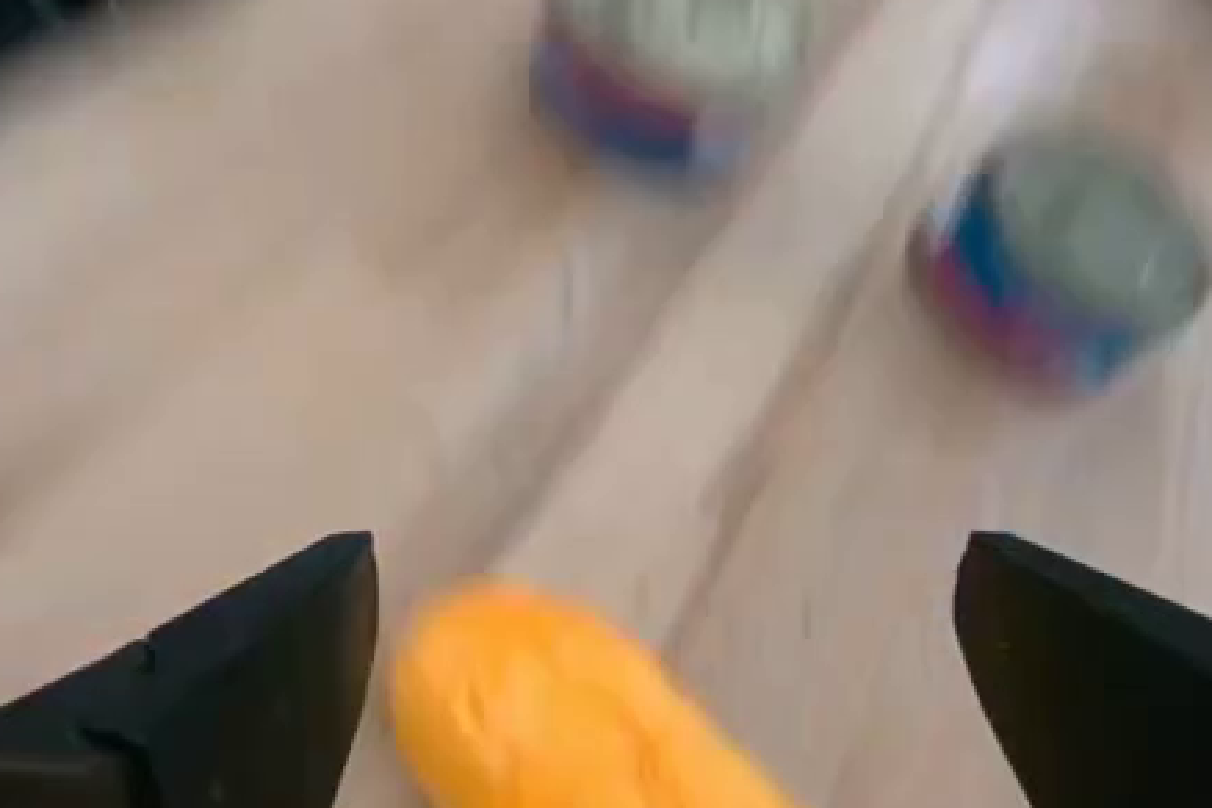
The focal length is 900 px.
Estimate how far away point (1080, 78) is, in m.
0.402
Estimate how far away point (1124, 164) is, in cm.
29.3
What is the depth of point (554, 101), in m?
0.280
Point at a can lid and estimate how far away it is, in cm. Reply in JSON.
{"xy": [1105, 239], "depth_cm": 27.5}
